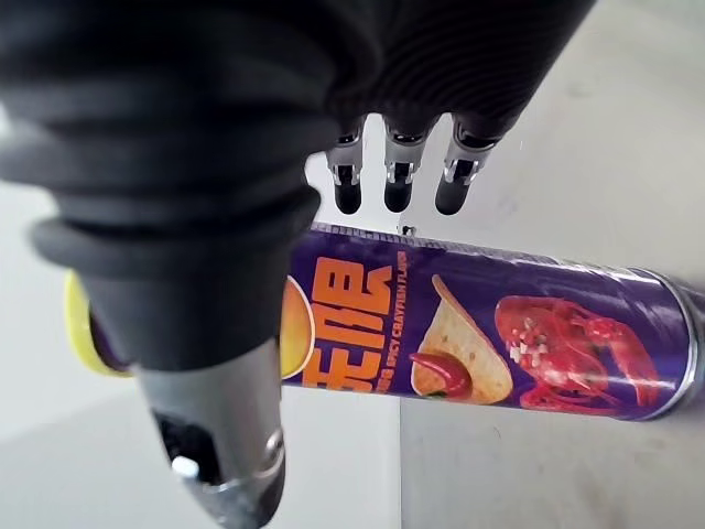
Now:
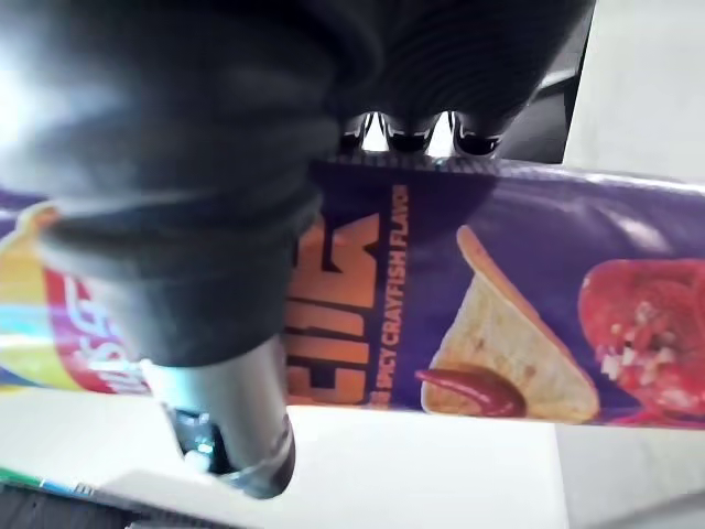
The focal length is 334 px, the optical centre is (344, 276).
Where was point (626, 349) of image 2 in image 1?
moved
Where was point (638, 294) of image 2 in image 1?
moved
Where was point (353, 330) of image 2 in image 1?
moved
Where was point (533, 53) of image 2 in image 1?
on the gripper
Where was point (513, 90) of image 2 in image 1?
on the gripper
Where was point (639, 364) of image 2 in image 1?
moved
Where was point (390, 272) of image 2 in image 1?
moved
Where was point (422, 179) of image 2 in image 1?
moved
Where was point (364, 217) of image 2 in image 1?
moved
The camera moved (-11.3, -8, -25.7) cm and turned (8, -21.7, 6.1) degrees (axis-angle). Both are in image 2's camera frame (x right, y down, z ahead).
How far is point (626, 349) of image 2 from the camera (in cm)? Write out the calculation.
Match in image 1: it moved, so can't triangulate
Depth ~ 8.2 cm
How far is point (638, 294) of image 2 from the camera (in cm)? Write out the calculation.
Match in image 1: it moved, so can't triangulate
Depth ~ 7.9 cm
